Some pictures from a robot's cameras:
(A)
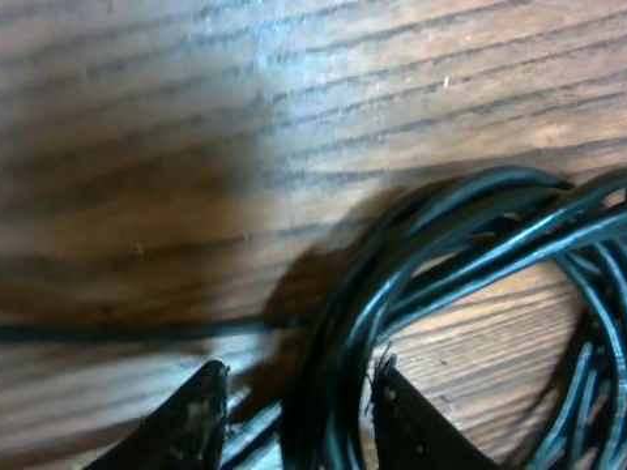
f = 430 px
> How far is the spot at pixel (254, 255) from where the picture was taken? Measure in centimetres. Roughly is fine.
10 cm
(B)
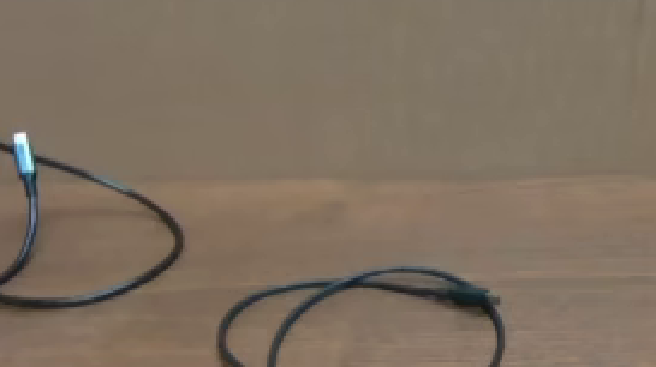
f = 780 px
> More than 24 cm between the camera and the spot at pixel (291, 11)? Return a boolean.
True
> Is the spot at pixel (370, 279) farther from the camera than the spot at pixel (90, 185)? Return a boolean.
False
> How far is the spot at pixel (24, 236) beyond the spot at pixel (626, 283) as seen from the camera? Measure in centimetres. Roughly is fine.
13 cm
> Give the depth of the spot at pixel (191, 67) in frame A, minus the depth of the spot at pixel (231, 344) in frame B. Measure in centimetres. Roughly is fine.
-34 cm
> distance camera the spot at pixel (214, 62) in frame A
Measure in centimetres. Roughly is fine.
9 cm
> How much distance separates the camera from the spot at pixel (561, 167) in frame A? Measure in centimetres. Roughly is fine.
12 cm
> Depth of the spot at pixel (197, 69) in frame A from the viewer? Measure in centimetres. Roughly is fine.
9 cm
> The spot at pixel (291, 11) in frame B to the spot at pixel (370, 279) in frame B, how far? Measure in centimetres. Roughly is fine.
22 cm
